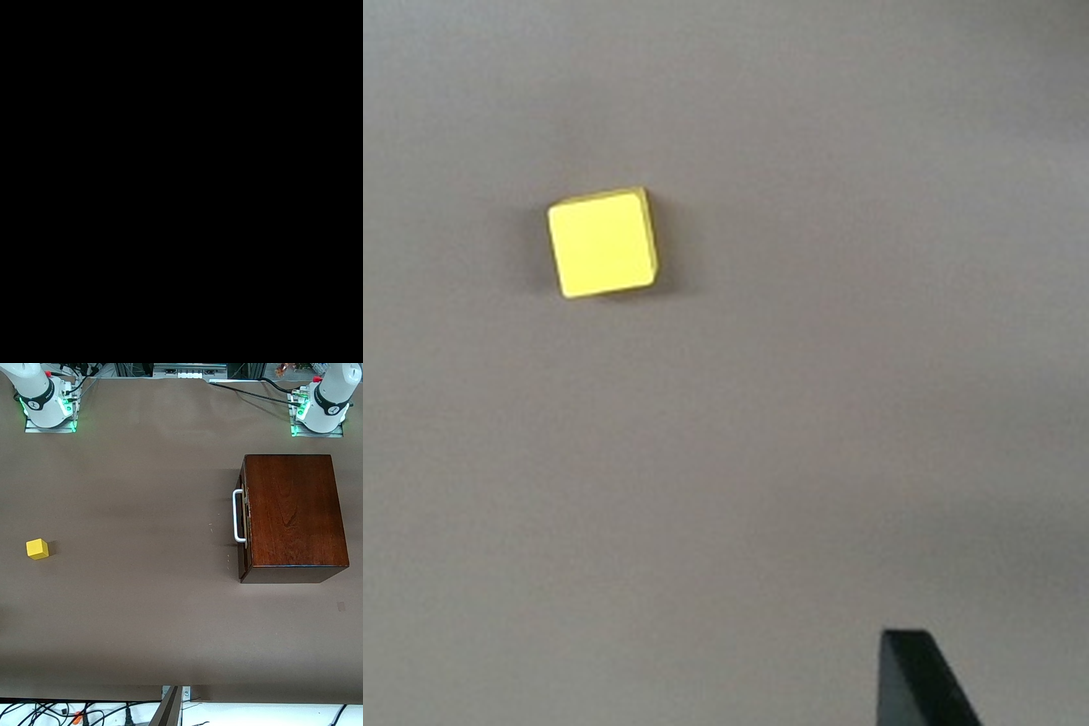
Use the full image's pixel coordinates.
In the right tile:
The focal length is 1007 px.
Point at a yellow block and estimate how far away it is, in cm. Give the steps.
Location: (602, 244)
Opposite edges: (554, 252), (653, 237)
Span in the image = √((653 - 554)² + (252 - 237)²) = 100 px
Real span ≈ 5.4 cm
Depth = focal length · real span / span in the image = 1007 · 5.4 / 100 = 54.4 cm
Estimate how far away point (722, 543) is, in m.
0.608
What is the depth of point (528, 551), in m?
0.616
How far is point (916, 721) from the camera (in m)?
0.125
